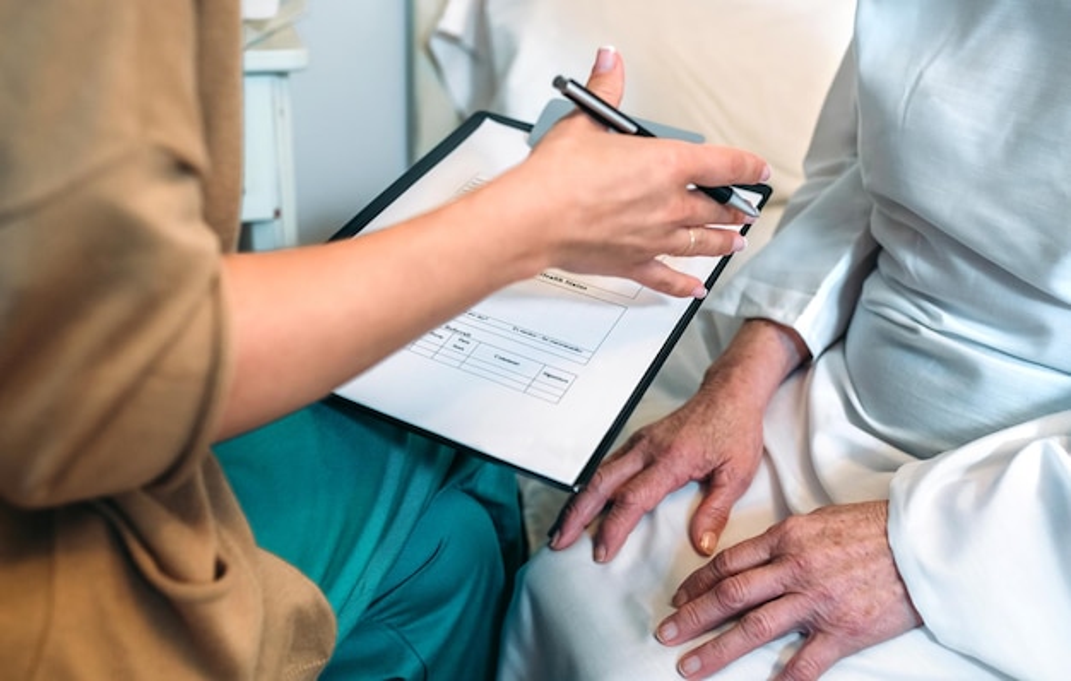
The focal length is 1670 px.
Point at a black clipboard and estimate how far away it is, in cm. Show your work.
Pixel: (508, 392)
Edges: (358, 214), (611, 444)
Apparent size = √((611 - 358)² + (444 - 214)²) = 342 px
Actual size ≈ 22.2 cm
Distance = focal length × actual size / apparent size = 1670 × 22.2 / 342 = 108.4 cm
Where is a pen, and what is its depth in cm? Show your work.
Pixel: (639, 130)
Edges: (555, 79), (757, 216)
Apparent size = √((757 - 555)² + (216 - 79)²) = 244 px
Actual size ≈ 14.7 cm
Distance = focal length × actual size / apparent size = 1670 × 14.7 / 244 = 100.6 cm
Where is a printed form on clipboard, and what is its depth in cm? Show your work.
Pixel: (522, 336)
Edges: (413, 168), (601, 455)
Apparent size = √((601 - 413)² + (455 - 168)²) = 343 px
Actual size ≈ 22.8 cm
Distance = focal length × actual size / apparent size = 1670 × 22.8 / 343 = 111.0 cm
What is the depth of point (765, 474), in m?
1.217
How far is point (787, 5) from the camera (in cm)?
165.5
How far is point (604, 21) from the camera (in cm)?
164.4
